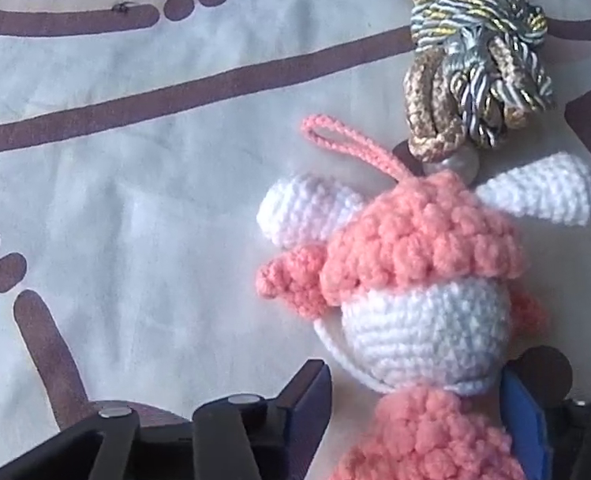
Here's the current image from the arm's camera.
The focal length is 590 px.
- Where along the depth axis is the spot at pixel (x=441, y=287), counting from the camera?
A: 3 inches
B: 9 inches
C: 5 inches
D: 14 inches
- C
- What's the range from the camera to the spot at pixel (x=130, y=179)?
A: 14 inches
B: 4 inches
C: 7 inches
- C
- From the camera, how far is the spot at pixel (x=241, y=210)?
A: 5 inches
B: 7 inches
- B
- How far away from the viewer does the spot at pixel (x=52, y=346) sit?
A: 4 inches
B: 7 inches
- B
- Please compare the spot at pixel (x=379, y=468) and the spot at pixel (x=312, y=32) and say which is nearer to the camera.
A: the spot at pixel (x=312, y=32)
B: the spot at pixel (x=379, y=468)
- B
